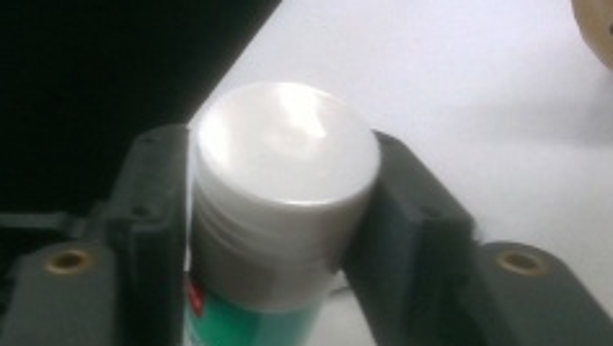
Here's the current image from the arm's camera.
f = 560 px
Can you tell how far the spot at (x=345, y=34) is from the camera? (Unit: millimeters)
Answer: About 409 millimeters from the camera.
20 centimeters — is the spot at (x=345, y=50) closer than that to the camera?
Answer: No
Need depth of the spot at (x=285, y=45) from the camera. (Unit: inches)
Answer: 18.5 inches.
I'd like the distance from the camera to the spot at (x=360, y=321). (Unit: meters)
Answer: Somewhere near 0.236 meters.
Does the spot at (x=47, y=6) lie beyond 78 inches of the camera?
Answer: No
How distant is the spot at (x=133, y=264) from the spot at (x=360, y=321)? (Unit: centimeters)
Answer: About 17.8 centimeters, straight-line.
